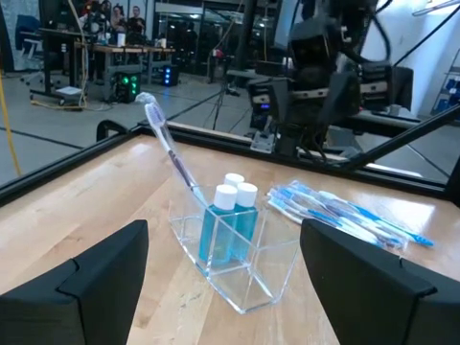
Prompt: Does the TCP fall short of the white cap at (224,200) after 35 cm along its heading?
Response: no

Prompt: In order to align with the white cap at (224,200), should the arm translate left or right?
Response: right

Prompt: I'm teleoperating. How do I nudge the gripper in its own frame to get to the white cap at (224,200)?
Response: right 2.1 cm, down 8.1 cm, forward 20.2 cm

